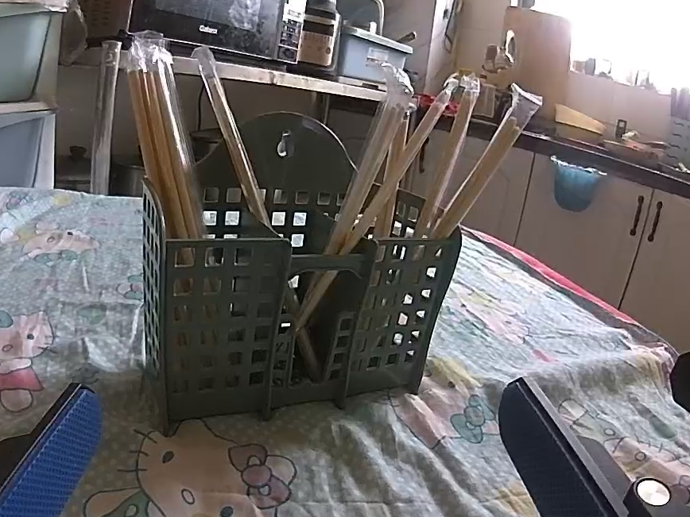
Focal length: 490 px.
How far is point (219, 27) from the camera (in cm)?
85.6
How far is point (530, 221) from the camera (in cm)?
143.4
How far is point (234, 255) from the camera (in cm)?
22.6
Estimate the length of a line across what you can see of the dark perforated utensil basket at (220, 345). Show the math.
Physical span: about 17.2 cm
Opposite edges: (281, 113), (314, 399)
Span in pixels = sqrt((314 - 281)^2 + (399 - 113)^2) = 288 px
